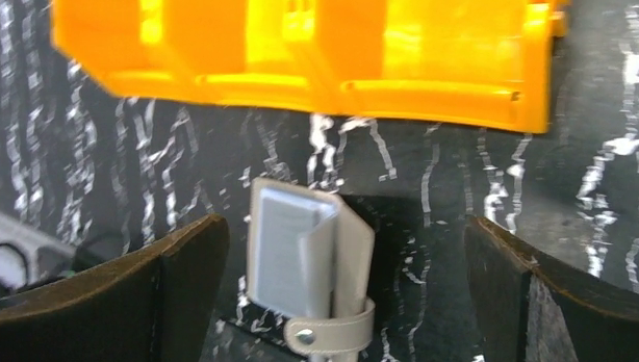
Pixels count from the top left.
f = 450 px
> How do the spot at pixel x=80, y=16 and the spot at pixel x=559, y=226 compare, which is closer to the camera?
the spot at pixel x=559, y=226
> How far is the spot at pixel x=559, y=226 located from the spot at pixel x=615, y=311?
20.1 centimetres
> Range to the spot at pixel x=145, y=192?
46.1 centimetres
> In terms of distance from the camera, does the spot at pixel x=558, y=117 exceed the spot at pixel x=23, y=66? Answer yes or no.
no
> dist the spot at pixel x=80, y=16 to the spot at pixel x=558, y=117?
36.2 centimetres
